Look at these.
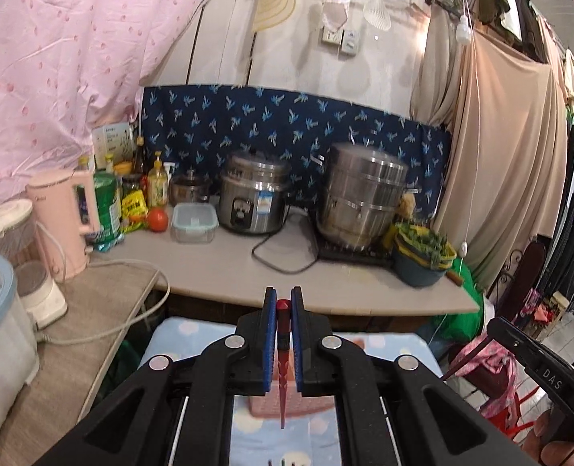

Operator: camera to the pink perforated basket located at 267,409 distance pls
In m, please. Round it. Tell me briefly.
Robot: 0.33 m, roughly.
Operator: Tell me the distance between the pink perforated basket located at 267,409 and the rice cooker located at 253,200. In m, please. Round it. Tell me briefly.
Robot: roughly 0.60 m
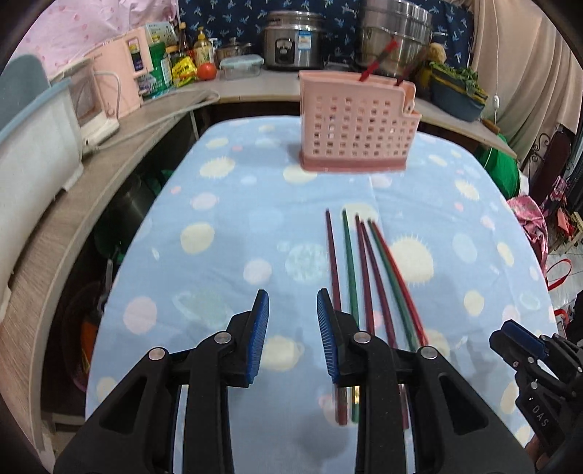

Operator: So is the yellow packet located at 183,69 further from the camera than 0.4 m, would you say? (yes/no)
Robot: yes
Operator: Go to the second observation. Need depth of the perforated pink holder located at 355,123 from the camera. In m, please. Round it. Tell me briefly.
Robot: Close to 0.27 m.
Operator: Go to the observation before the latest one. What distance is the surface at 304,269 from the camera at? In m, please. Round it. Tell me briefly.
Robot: Somewhere near 0.73 m.
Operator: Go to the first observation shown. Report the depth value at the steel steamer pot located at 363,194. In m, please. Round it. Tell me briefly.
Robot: Depth: 0.70 m.
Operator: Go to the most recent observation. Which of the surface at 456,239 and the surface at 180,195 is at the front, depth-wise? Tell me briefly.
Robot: The surface at 456,239, by the look of it.
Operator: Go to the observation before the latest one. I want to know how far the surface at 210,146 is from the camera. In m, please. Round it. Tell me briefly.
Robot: I'd say 0.99 m.
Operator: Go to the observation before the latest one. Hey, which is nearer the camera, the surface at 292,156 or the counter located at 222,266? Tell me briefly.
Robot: That's the counter located at 222,266.
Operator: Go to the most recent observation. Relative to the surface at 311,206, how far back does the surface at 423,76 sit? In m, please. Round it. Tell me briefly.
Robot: Roughly 0.31 m.
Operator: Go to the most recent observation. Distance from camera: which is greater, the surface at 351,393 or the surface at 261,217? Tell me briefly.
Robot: the surface at 261,217
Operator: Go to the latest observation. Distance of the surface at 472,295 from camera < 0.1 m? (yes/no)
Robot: no
